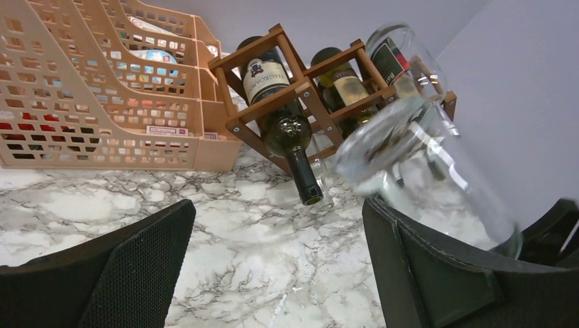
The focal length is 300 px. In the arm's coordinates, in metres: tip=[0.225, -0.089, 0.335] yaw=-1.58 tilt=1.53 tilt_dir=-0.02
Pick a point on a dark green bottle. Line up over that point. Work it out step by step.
Dark green bottle: pixel (284, 126)
Spot straight below the gripper: (195, 320)
Offset right in the image ≈ 0.057 m
Offset up in the image ≈ 0.218 m
Image right, in the arm's axes = (cos(yaw), sin(yaw)) = (cos(-1.58), sin(-1.58)) = (-0.009, -1.000)
Image up, in the arm's axes = (-sin(yaw), cos(yaw)) = (1.000, -0.009)
Move = offset right · image right + offset up · image up = 0.057 · (-0.009, -1.000) + 0.218 · (1.000, -0.009) = (0.217, -0.059) m
Target = tip + move = (0.225, -0.089) + (0.217, -0.059) = (0.442, -0.148) m
Length of the move = √(0.217² + (-0.059)²) = 0.225 m
Lined up to begin with (within 0.02 m)? 0.225 ≥ 0.02, so no
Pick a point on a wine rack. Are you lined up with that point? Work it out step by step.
Wine rack: pixel (302, 89)
Spot straight below the gripper: (195, 320)
Offset right in the image ≈ 0.060 m
Offset up in the image ≈ 0.230 m
Image right, in the arm's axes = (cos(yaw), sin(yaw)) = (cos(-1.58), sin(-1.58)) = (-0.009, -1.000)
Image up, in the arm's axes = (-sin(yaw), cos(yaw)) = (1.000, -0.009)
Move = offset right · image right + offset up · image up = 0.060 · (-0.009, -1.000) + 0.230 · (1.000, -0.009) = (0.229, -0.062) m
Target = tip + move = (0.225, -0.089) + (0.229, -0.062) = (0.454, -0.151) m
Length of the move = √(0.229² + (-0.062)²) = 0.237 m
Lined up (within 0.02 m)? 0.237 ≥ 0.02, so no
